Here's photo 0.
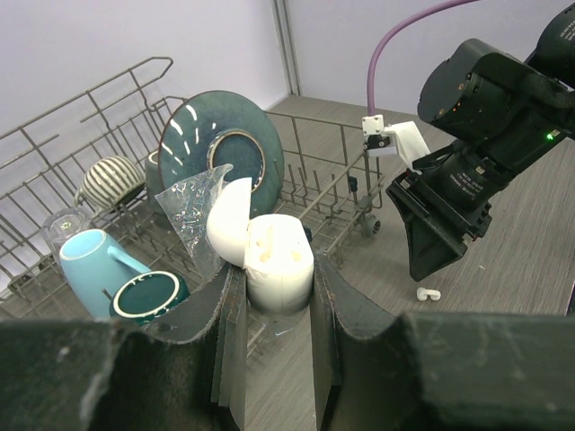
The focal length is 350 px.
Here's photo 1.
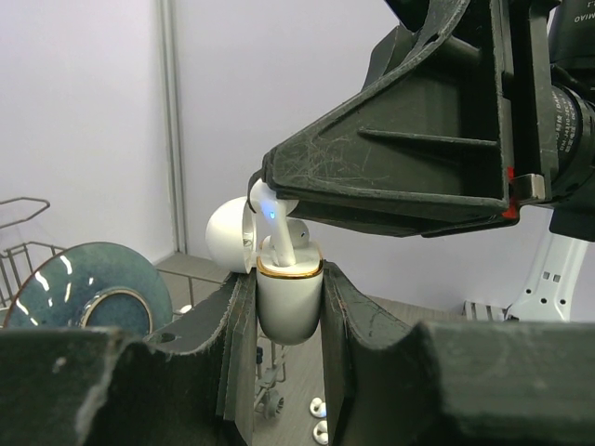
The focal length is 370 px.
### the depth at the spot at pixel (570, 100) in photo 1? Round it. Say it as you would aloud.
Sixteen centimetres.

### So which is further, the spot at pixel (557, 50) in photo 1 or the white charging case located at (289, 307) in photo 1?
The spot at pixel (557, 50) in photo 1.

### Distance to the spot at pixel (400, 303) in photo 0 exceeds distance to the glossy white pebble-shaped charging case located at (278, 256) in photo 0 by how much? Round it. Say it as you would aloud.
Thirty-three centimetres.

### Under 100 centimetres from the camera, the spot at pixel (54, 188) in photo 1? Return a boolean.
True

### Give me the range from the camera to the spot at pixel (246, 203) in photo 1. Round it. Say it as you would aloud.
Twelve centimetres.

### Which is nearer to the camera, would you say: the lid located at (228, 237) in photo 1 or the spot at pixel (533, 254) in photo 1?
The lid located at (228, 237) in photo 1.

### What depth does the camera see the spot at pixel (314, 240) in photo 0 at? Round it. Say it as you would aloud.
Fifty-five centimetres.

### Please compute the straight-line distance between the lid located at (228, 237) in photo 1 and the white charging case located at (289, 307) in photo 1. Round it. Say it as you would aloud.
Three centimetres.

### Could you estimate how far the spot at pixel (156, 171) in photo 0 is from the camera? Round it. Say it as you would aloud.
Fifty-five centimetres.

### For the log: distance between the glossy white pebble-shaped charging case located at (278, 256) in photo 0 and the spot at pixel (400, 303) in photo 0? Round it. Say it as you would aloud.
Thirty-seven centimetres.

